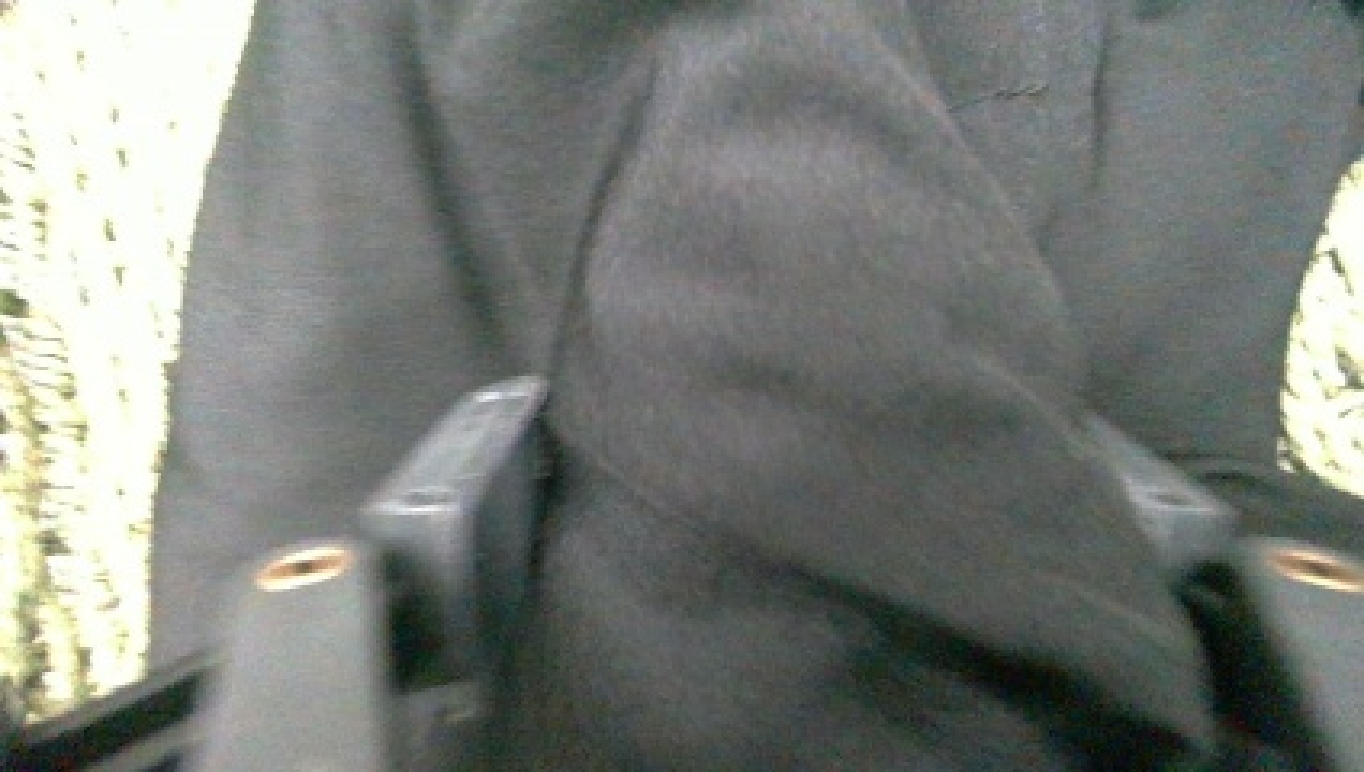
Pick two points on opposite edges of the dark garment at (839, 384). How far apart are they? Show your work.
Physical size ≈ 17.1 cm
Edges: (178, 384), (1275, 384)
Size in the image = 1275 - 178 = 1097 px
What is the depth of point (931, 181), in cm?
8.8
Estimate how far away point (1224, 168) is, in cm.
9.2
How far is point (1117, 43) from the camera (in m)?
0.094
